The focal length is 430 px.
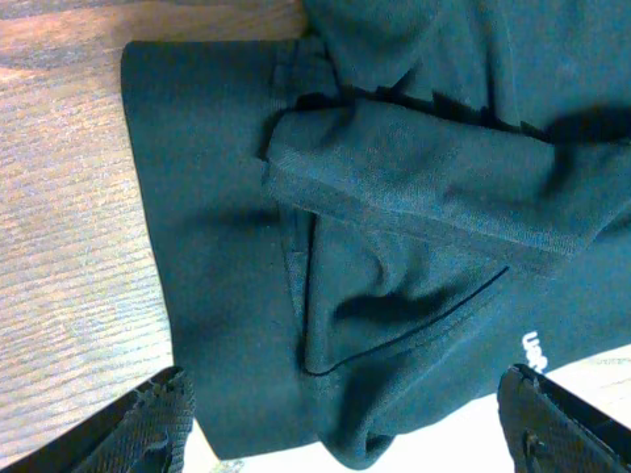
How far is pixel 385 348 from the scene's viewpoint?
0.637 ft

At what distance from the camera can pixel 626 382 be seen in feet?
0.846

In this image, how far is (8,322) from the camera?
0.673 ft

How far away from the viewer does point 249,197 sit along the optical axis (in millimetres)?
195

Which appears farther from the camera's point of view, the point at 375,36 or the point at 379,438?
the point at 379,438

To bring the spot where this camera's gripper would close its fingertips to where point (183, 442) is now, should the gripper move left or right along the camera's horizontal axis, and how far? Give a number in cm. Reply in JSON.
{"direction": "left", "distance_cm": 3.5}

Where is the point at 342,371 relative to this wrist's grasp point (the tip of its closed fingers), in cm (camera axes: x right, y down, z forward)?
(0.6, 2.8, 10.1)

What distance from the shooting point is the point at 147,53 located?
176 mm

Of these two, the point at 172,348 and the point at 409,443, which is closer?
the point at 172,348

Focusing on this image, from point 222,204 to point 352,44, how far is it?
8.8cm

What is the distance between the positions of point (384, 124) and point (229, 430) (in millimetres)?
165

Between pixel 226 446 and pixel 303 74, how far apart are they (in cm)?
18.3

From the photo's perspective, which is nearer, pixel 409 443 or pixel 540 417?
pixel 540 417

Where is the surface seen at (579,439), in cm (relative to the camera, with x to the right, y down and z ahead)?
(4.1, 3.2, 6.3)

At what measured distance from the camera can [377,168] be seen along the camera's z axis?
0.556 ft

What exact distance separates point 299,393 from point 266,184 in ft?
0.341

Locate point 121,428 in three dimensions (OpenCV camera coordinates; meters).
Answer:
(-0.031, 0.030, 0.069)

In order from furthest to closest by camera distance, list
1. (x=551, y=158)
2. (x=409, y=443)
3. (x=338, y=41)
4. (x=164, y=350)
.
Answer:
(x=409, y=443)
(x=164, y=350)
(x=551, y=158)
(x=338, y=41)

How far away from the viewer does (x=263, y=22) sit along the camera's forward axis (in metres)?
0.185

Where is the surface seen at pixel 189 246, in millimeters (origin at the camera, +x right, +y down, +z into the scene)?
(-56, 4, 198)

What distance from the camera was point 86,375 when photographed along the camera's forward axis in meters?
0.216

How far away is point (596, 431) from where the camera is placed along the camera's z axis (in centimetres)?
6.0

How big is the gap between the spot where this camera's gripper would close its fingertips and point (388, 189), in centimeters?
9.5

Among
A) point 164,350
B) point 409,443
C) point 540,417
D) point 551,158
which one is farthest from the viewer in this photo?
point 409,443

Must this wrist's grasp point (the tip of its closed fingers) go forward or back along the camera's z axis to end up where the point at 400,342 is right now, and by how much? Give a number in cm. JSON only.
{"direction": "forward", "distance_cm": 9.8}

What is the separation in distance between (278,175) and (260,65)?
0.150 feet

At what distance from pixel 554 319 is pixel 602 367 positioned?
0.071 metres
